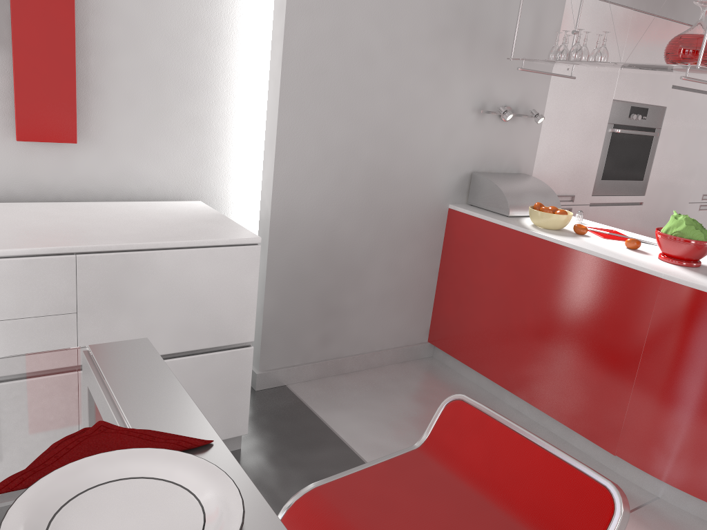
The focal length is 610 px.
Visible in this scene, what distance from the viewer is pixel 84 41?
89.2 inches

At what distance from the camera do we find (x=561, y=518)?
1.02 meters

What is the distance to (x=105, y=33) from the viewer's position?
2300 millimetres

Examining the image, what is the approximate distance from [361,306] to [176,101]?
1310 mm

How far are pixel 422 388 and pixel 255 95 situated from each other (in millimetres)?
1627

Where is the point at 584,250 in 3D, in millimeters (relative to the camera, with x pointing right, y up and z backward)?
(969, 59, -2569)

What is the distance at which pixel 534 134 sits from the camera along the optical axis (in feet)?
11.3

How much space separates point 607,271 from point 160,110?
6.34 feet

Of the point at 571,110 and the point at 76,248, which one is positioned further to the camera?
the point at 571,110

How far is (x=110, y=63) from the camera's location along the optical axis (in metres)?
2.34

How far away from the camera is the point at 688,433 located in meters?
2.28

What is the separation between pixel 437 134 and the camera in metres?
3.05

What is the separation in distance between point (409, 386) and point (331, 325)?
0.50m

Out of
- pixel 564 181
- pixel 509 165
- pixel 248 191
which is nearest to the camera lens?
pixel 248 191

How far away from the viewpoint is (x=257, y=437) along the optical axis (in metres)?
2.52

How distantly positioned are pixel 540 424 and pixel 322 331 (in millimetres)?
1123

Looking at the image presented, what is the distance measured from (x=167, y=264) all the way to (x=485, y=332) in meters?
1.71

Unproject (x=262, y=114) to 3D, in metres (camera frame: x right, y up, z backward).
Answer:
(-0.41, 0.67, -2.74)

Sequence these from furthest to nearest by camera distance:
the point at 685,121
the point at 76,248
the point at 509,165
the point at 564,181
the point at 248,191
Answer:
the point at 685,121, the point at 564,181, the point at 509,165, the point at 248,191, the point at 76,248

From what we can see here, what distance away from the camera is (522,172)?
3.47 metres

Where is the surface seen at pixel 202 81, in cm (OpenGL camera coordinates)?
(-63, 76, -255)

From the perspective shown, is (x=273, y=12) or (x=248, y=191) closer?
(x=273, y=12)

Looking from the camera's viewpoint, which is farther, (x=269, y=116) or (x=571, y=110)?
(x=571, y=110)
